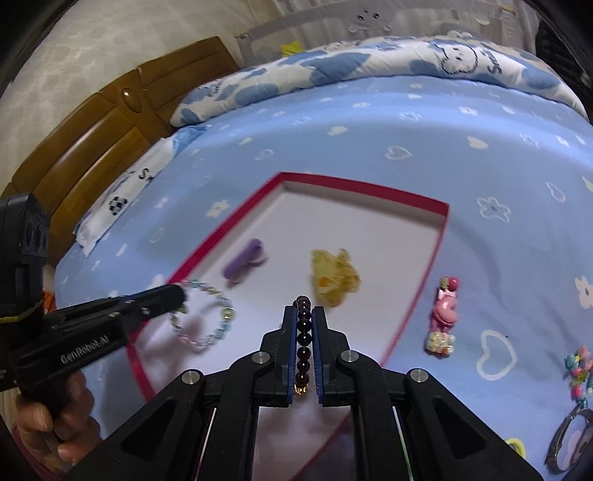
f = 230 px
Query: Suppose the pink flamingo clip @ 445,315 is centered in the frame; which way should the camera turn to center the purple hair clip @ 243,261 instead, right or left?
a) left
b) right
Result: a
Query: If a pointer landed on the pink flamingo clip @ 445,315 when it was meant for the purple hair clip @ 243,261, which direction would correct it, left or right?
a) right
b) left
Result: b
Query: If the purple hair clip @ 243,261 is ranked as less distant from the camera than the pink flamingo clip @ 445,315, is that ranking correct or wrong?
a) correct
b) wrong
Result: b
